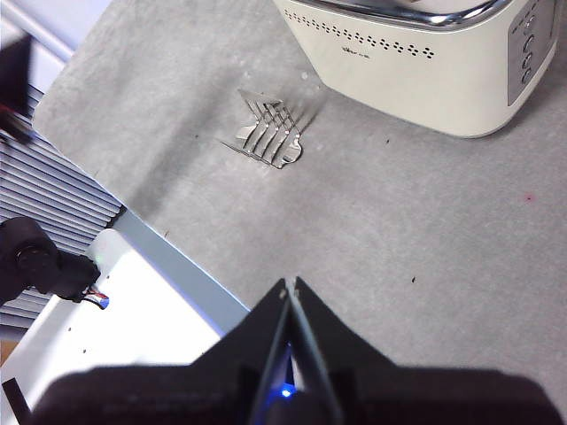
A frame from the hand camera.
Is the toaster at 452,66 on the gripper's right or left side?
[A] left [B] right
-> [B] right
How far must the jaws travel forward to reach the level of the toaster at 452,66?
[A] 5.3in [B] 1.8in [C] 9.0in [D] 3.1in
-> [C] 9.0in
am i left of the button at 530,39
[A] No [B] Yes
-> [B] Yes
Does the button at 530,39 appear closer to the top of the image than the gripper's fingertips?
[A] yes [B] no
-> [A] yes
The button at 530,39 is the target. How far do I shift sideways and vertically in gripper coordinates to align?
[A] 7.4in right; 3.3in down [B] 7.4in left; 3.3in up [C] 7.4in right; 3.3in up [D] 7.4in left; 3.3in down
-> [C] 7.4in right; 3.3in up
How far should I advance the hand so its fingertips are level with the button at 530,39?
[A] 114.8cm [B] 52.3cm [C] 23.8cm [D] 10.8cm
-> [C] 23.8cm
